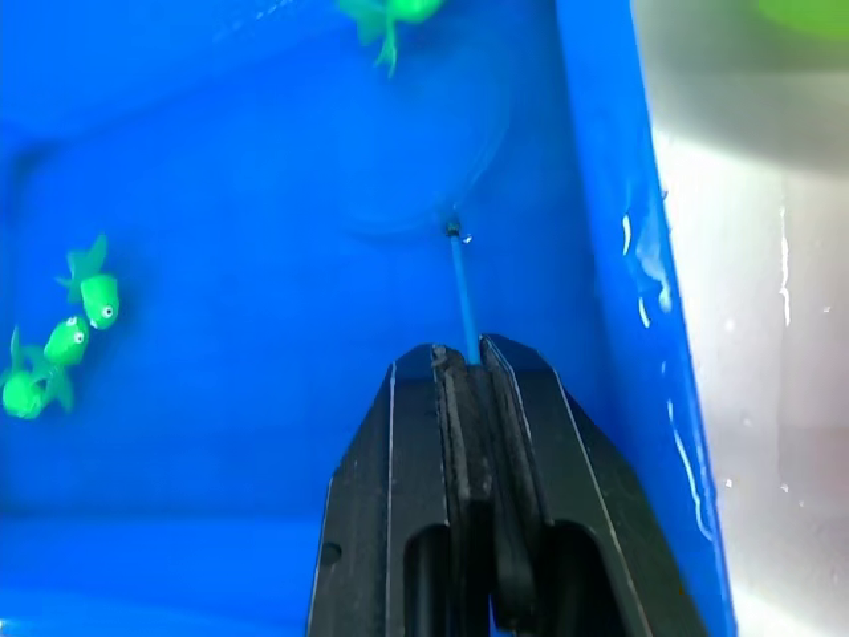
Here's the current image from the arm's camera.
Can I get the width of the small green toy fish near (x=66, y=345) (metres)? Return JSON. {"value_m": 0.015}
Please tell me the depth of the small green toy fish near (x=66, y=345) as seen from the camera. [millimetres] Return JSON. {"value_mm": 196}
